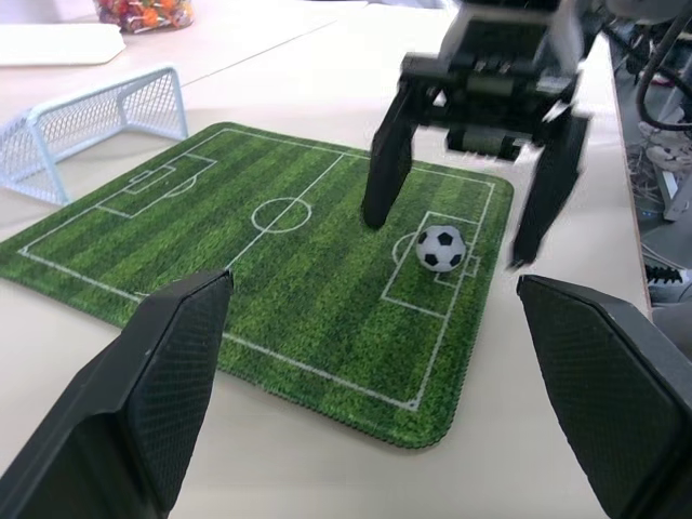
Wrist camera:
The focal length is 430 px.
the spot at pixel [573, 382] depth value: 8.0 centimetres.
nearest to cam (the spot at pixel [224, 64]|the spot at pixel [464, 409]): The spot at pixel [464, 409].
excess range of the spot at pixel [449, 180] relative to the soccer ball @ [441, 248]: 8.4 centimetres.
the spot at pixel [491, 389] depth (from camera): 15.3 centimetres.
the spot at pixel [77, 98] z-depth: 24.1 centimetres.
